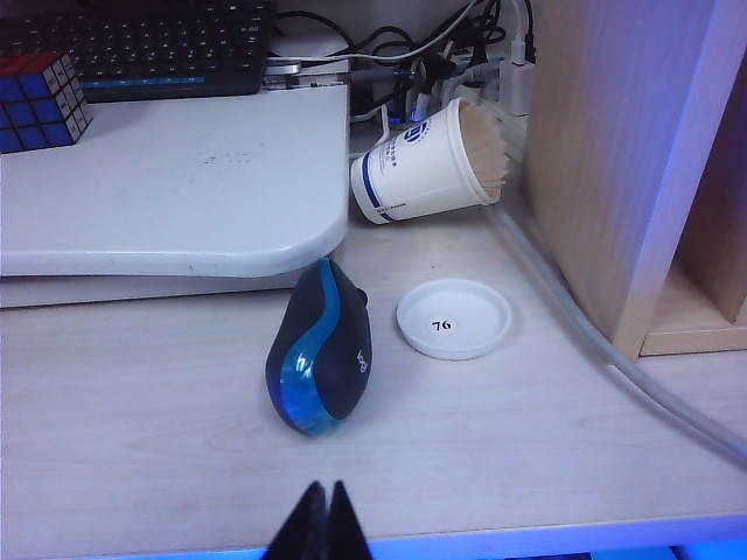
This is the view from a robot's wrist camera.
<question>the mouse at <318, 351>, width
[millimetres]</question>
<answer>It's about 50 millimetres across.</answer>
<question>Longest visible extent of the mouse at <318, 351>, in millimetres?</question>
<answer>I'd put the mouse at <318, 351> at 81 millimetres.</answer>
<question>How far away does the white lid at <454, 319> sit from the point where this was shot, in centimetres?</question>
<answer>It's 32.4 centimetres away.</answer>
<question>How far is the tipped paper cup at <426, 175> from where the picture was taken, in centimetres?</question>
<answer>It's roughly 35.9 centimetres from the lens.</answer>
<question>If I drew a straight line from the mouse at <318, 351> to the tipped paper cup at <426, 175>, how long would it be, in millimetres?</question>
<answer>It's about 166 millimetres.</answer>
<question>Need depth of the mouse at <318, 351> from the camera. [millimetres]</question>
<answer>Around 244 millimetres.</answer>
